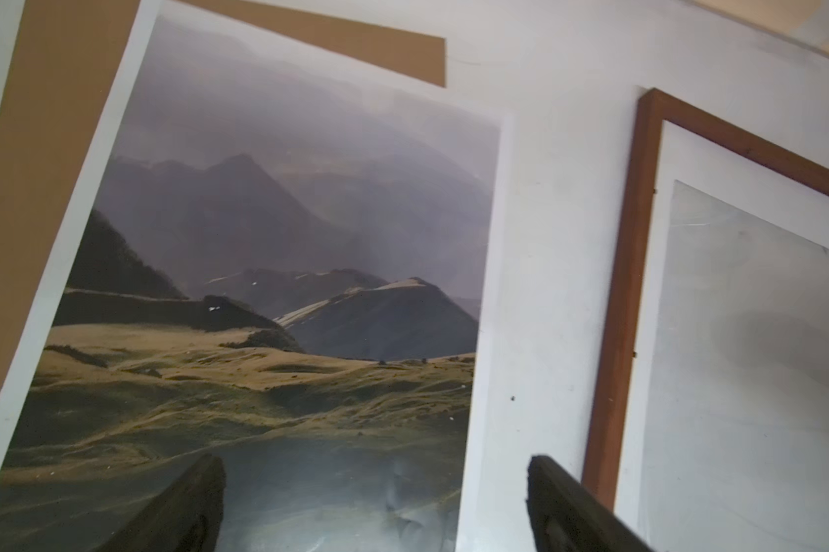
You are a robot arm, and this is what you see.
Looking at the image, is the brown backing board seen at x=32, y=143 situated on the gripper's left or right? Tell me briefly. In this image, the brown backing board seen at x=32, y=143 sits on the gripper's left.
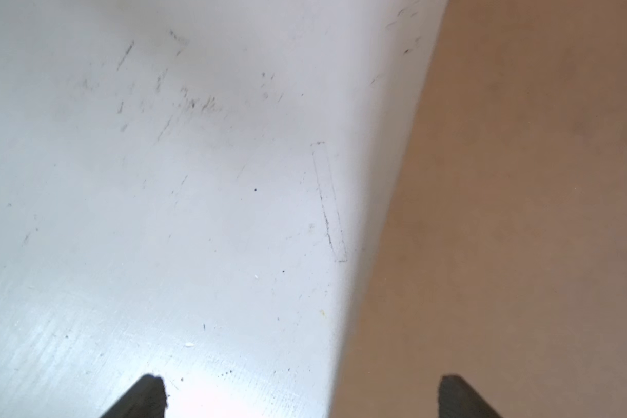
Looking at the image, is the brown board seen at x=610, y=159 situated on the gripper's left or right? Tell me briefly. In this image, the brown board seen at x=610, y=159 sits on the gripper's right.
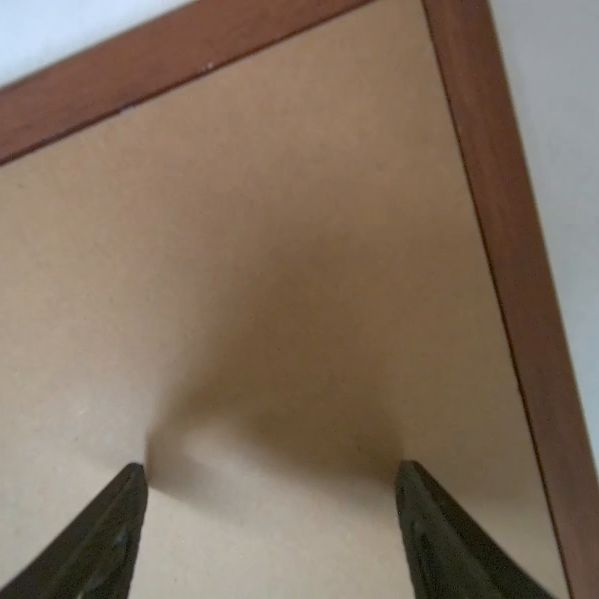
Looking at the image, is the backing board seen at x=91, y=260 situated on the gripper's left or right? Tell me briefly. In this image, the backing board seen at x=91, y=260 sits on the gripper's left.
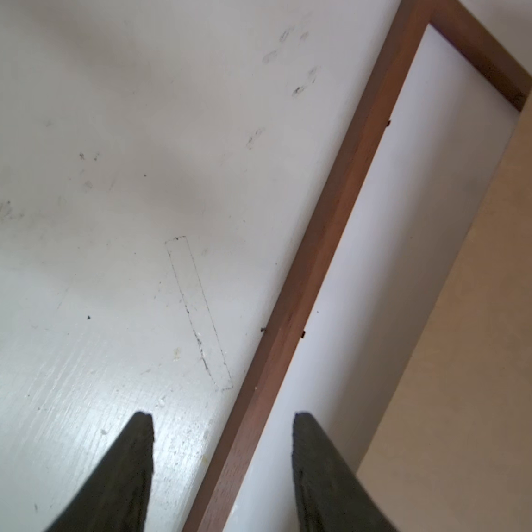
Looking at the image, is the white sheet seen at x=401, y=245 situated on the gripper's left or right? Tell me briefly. In this image, the white sheet seen at x=401, y=245 sits on the gripper's right.
